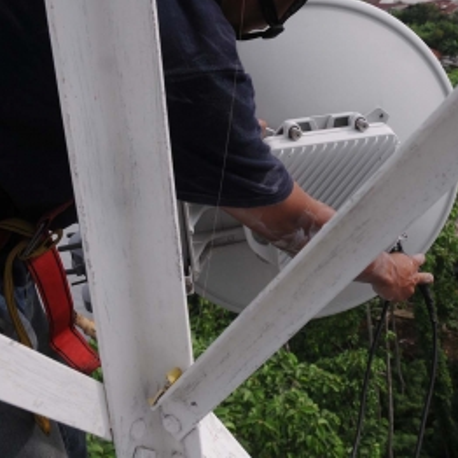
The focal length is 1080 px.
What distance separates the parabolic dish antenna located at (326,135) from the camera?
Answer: About 188cm.
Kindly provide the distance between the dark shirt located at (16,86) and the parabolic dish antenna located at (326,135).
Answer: About 66cm.
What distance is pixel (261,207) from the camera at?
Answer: About 144cm.
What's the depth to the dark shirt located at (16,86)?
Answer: About 137cm.
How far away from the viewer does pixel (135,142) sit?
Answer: About 127cm.
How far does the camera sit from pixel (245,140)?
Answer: About 138cm.
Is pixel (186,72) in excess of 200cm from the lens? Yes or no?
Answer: No.
